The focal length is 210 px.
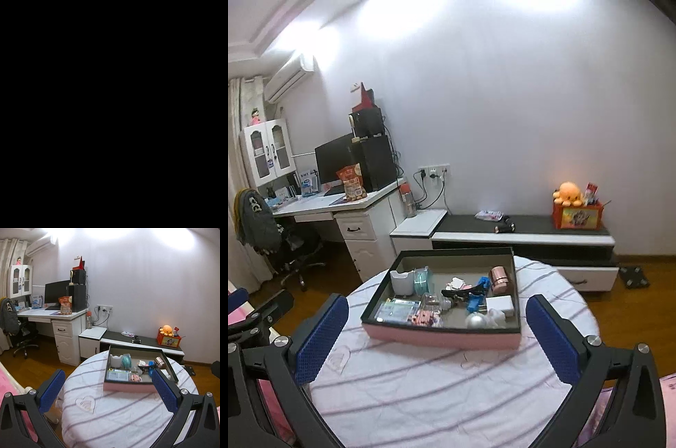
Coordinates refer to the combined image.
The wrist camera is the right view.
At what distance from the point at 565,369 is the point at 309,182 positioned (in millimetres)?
2485

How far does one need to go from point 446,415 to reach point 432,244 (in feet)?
3.823

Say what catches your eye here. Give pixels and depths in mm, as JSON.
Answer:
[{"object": "bench", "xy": [440, 386], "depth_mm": 252}]

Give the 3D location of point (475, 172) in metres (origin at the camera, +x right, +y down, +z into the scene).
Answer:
(0.166, -0.366, 1.460)

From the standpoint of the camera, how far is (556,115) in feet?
3.693

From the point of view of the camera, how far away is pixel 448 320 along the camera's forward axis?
0.373m

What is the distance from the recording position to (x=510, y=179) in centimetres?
141.1

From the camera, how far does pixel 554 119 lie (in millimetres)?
1142

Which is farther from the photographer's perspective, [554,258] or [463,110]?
[463,110]

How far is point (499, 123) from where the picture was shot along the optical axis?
126.5 centimetres

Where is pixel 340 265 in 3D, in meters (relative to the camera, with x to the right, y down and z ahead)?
(-1.121, 0.410, 1.900)

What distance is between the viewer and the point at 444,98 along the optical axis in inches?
50.27

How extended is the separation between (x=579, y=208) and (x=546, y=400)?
1.185 m

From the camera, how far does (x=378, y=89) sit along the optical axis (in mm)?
1339

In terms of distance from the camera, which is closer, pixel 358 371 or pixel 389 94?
pixel 358 371

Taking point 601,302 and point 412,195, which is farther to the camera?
point 412,195

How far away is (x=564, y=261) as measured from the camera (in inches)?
43.71

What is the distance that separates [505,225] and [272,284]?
96.75 inches
